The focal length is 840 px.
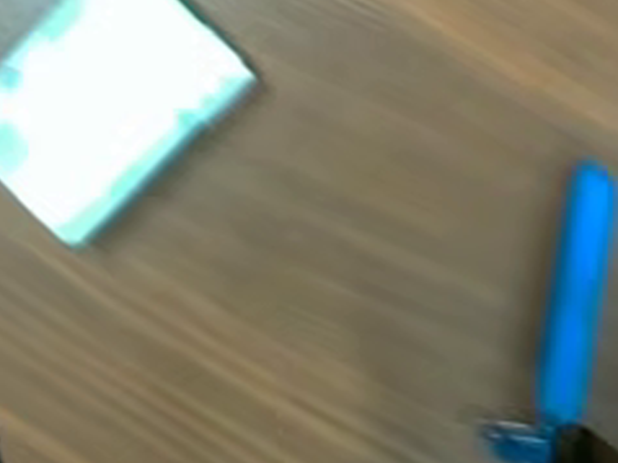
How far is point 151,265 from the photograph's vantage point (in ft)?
1.019

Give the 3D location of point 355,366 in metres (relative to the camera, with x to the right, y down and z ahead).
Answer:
(0.017, 0.050, 0.320)

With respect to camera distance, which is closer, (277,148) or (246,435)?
(277,148)

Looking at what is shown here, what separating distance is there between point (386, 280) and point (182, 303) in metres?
0.076

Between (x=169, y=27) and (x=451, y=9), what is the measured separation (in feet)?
0.328

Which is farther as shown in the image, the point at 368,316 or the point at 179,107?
the point at 368,316

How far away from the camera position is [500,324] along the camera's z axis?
0.317 meters

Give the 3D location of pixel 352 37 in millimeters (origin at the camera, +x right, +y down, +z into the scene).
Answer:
(15, -69, 295)

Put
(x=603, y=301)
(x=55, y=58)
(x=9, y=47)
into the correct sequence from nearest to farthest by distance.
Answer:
(x=55, y=58) → (x=9, y=47) → (x=603, y=301)

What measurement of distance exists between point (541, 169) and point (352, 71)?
7.7cm

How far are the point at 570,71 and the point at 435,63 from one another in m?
0.048

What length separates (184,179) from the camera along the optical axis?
0.304 meters

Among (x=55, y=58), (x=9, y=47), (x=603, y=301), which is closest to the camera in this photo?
(x=55, y=58)

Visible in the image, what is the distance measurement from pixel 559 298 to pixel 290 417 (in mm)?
108

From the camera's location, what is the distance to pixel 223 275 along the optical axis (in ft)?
1.023

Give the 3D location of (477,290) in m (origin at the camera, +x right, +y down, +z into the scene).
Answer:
(0.061, 0.021, 0.314)

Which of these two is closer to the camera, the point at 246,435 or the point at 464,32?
the point at 464,32

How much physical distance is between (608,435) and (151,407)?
173 millimetres

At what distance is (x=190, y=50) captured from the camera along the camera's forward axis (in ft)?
0.882

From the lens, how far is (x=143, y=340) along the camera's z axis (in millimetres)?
317

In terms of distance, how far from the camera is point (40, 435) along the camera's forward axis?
32.4 centimetres

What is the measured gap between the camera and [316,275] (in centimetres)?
31.2

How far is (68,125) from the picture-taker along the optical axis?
275 millimetres
